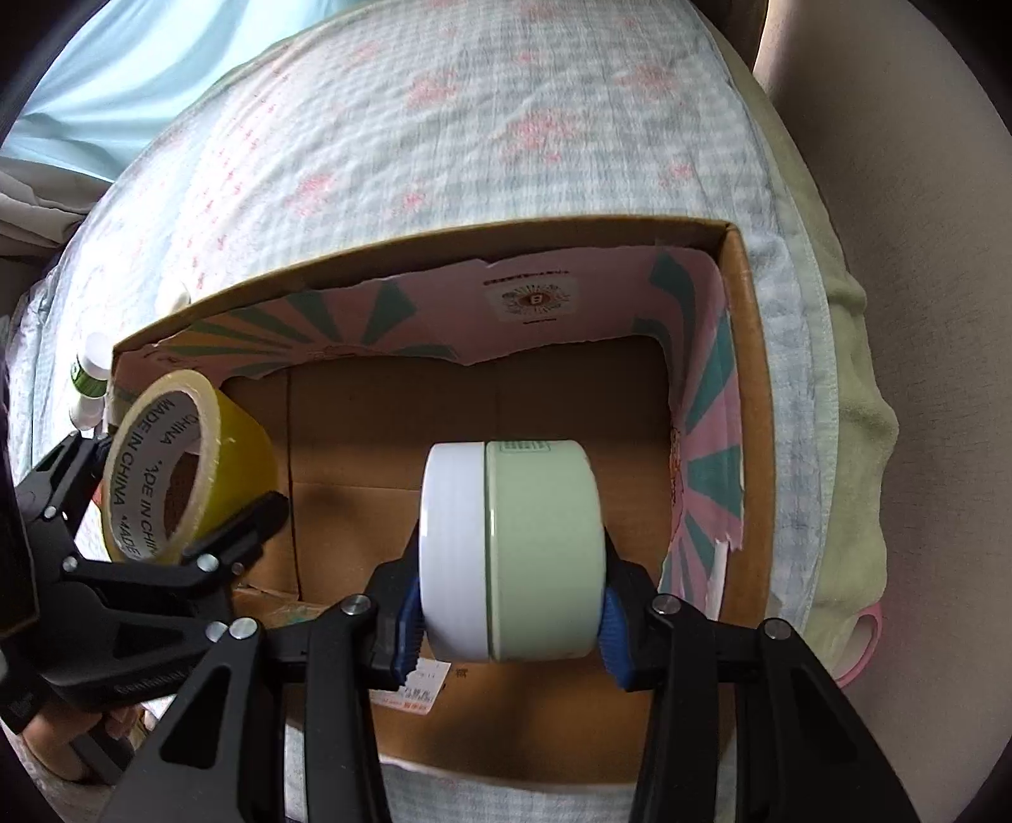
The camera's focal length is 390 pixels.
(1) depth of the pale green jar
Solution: 8.7 centimeters.
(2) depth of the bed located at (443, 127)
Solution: 19.9 centimeters.
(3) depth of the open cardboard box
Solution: 7.9 centimeters.
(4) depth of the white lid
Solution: 8.6 centimeters.
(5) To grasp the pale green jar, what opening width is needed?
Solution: 4.4 centimeters.
